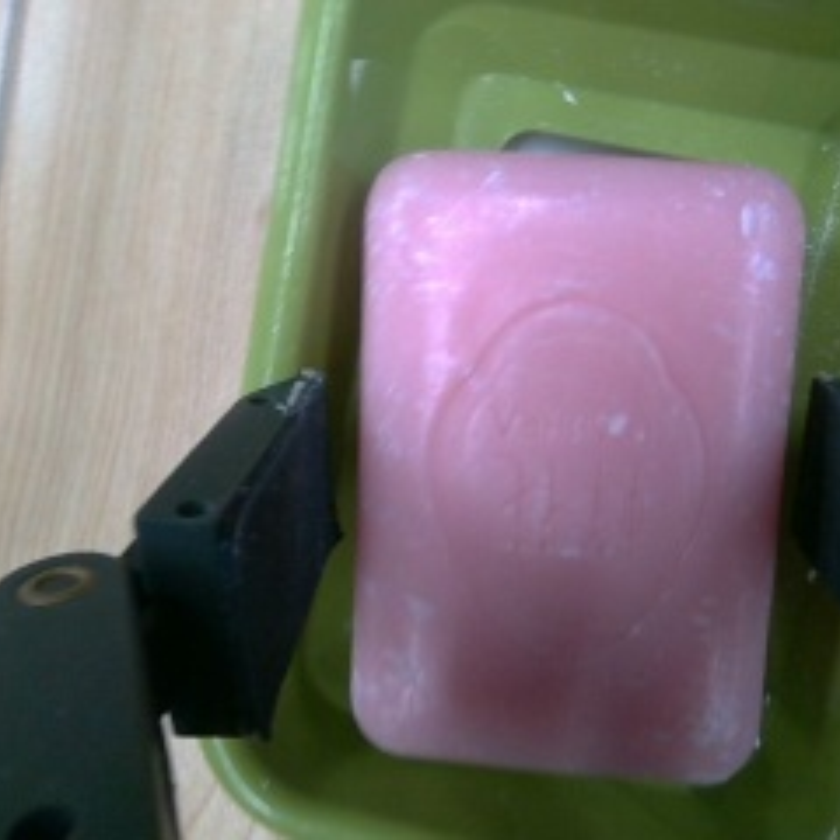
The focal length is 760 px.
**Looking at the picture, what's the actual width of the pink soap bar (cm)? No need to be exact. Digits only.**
5

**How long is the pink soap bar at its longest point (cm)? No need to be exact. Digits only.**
7

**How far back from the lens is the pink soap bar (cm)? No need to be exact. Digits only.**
8

